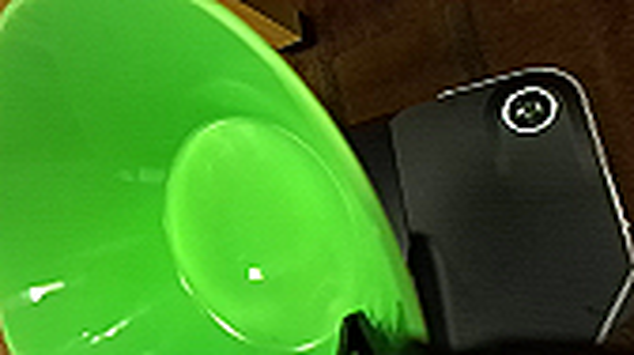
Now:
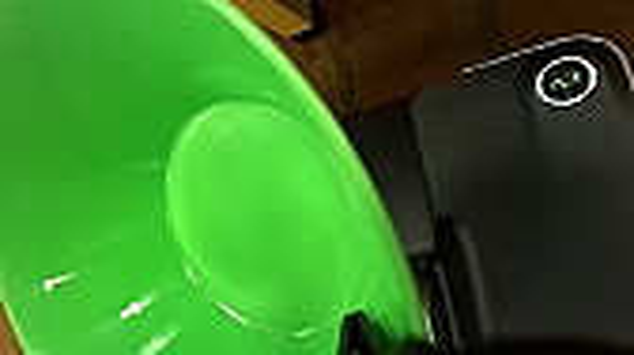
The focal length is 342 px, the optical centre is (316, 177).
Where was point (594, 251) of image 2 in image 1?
[551, 269]
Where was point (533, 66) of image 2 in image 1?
[503, 94]
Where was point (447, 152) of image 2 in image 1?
[422, 172]
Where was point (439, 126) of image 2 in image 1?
[415, 146]
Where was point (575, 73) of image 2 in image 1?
[537, 104]
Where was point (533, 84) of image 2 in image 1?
[500, 112]
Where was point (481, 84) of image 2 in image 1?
[454, 109]
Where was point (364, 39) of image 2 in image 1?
[351, 53]
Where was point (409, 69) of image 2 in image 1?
[394, 84]
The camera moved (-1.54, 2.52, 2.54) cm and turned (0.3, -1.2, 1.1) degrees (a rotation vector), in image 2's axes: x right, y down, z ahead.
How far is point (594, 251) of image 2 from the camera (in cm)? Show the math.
Same point in image 1: (551, 269)
Lens distortion: small
With the camera's turn undone = (551, 269) rotated by (-0.3, 1.2, -1.1) degrees = (564, 268)
Shift in x = 564 - 594 = -30 px
Pixels from centre = 564 - 316 = 248 px
Depth = (focal length * move right - pixels from centre * move ahead) / shift = (342 * (-1.54) - 248 * 2.54) / (-30) = (-526.68 - 629.92) / (-30) = -1156.6 / (-30) = 38.6 cm
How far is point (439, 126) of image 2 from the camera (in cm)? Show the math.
Same point in image 1: (415, 146)
Lens distortion: small
With the camera's turn undone = (415, 146) rotated by (-0.3, 1.2, -1.1) degrees = (422, 146)
Shift in y = 146 - 126 = 20 px
Pixels from centre = 146 - 177 = -31 px
Depth = (focal length * move down - pixels from centre * move ahead) / shift = (342 * 2.52 - (-31) * 2.54) / 20 = (861.84 - (-78.74)) / 20 = 940.58 / 20 = 47.0 cm
